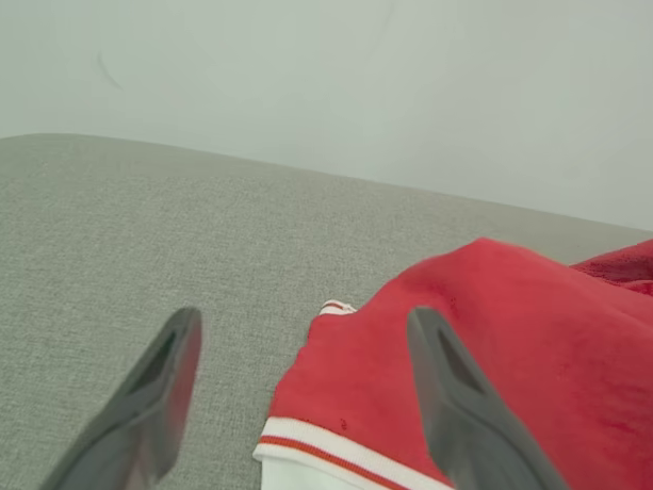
**Depth of the garment at (x=626, y=415) from the viewer, in cm? Round it. Digits only.**
19

**depth check: the spot at pixel (x=151, y=411) vs the spot at pixel (x=10, y=94), which is farther**
spot at pixel (x=10, y=94)

**Distance of the spot at pixel (x=337, y=162) from camera < 100 centimetres?**
yes

**Next: depth of the spot at pixel (x=125, y=80) minus depth of the spot at pixel (x=568, y=223). In cm, please. Round it. Digits only.**
14

**Along the viewing direction, how far away is the spot at pixel (x=625, y=134), in cm? Round it. Digits only.**
62

